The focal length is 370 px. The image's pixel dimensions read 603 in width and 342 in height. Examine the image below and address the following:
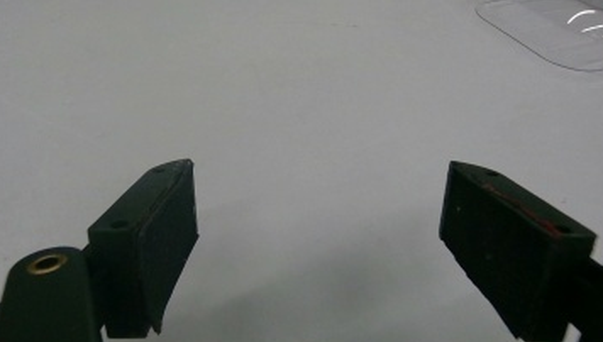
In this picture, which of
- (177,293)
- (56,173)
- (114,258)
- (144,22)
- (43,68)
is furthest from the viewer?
(144,22)

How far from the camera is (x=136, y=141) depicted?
0.713 ft

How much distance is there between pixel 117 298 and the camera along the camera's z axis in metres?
0.07

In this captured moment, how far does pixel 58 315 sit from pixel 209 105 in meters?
0.21

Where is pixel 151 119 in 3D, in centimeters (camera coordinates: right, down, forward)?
(-9.7, -3.3, 23.2)

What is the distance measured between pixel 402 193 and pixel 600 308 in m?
0.14

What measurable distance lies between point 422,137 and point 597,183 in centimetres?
9.6

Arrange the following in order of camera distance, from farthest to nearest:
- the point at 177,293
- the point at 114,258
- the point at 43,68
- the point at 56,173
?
the point at 43,68
the point at 56,173
the point at 177,293
the point at 114,258

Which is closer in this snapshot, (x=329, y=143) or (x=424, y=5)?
(x=329, y=143)

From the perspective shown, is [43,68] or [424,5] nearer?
[43,68]

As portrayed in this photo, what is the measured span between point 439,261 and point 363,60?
172mm

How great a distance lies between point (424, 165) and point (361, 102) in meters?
0.06

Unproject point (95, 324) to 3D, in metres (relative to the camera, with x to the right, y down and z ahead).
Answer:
(-0.028, 0.021, 0.048)

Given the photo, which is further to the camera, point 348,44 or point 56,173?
point 348,44

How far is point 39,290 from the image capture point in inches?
2.09

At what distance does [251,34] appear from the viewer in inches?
12.21

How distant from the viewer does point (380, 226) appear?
0.19 metres

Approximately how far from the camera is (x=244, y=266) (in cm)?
17.0

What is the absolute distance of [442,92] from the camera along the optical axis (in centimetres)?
26.6

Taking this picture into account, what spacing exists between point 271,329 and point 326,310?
0.080ft

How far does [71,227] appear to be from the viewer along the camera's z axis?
0.17 meters

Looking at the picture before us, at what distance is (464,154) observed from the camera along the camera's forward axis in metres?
0.23

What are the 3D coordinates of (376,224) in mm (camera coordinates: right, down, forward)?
(38, 27, 190)
